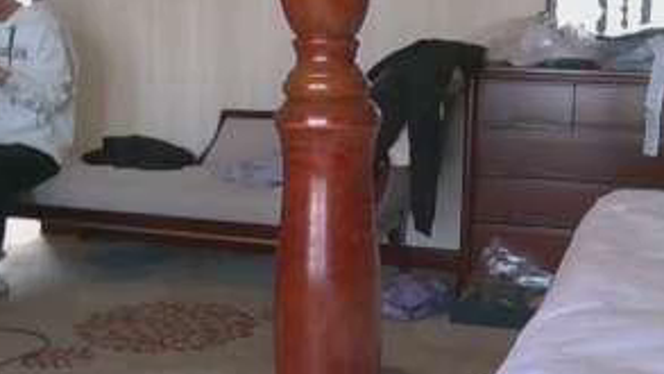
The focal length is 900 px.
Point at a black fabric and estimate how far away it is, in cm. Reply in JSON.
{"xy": [125, 150], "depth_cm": 391.6}
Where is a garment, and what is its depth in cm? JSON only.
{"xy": [23, 109], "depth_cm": 333.8}
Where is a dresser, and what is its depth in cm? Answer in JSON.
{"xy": [554, 137], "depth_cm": 323.9}
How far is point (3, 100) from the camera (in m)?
3.322
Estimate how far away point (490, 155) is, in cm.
332.4
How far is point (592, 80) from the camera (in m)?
3.165
